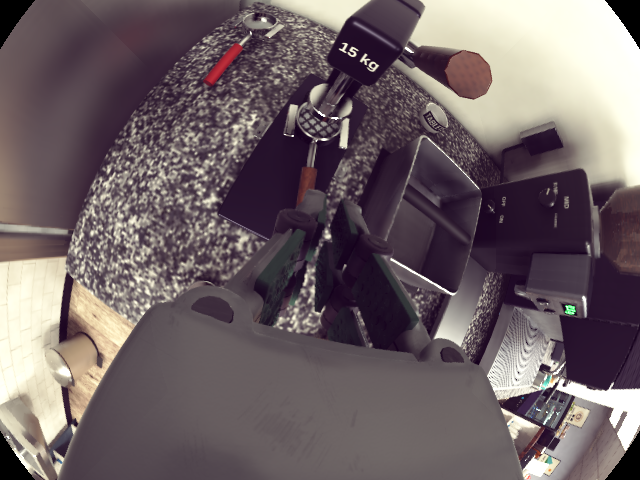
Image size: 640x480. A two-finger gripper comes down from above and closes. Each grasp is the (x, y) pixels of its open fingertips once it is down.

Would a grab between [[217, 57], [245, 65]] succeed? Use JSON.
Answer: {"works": true}

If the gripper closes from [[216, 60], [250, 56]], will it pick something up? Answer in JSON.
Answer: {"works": true}

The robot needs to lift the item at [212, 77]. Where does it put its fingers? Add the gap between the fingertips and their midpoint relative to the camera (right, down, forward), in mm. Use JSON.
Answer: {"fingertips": [[231, 41], [256, 47]], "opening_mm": 54, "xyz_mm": [-143, -365, 289]}

